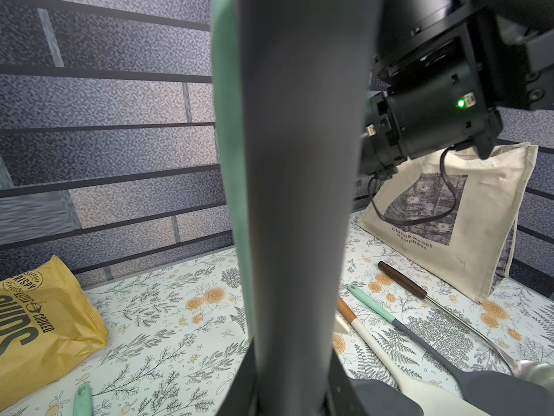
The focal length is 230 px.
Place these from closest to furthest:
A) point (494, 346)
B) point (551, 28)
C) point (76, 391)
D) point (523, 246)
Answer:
point (551, 28) < point (76, 391) < point (494, 346) < point (523, 246)

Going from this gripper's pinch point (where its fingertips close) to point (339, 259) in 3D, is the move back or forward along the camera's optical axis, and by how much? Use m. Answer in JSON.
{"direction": "back", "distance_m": 0.048}

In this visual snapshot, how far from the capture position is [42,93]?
0.386 meters

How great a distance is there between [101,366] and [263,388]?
442 mm

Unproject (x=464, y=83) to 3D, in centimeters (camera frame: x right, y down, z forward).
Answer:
(10.7, -6.6, 12.7)

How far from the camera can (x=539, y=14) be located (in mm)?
110

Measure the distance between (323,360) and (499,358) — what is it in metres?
0.533

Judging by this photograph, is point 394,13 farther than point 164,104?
No

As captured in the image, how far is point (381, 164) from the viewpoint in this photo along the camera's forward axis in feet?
0.564

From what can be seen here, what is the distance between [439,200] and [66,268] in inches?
29.75

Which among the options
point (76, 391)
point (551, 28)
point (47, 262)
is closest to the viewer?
point (551, 28)

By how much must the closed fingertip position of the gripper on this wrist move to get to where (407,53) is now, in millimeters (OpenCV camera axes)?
(73, -135, 39)

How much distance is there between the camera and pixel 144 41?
41.7 centimetres

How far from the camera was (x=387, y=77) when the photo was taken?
0.518 ft

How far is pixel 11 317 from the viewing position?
0.345m

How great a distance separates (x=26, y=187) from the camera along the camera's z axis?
421mm

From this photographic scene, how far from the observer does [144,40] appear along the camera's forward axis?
1.369 feet

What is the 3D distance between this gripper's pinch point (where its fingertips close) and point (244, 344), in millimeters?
352

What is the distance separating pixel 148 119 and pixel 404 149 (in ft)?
1.554

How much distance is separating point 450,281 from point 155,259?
70.1 cm

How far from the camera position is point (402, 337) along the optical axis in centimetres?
41.5

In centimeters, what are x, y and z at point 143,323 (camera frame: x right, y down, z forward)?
(-24.0, 19.5, 43.3)

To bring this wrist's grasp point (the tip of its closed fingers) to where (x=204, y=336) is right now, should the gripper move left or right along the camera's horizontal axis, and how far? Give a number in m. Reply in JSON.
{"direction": "left", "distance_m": 0.129}

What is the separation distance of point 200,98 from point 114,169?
0.215 m

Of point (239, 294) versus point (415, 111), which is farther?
point (239, 294)

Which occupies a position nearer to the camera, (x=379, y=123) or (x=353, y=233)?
(x=379, y=123)

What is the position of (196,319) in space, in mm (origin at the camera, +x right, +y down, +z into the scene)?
(-148, 193, 441)
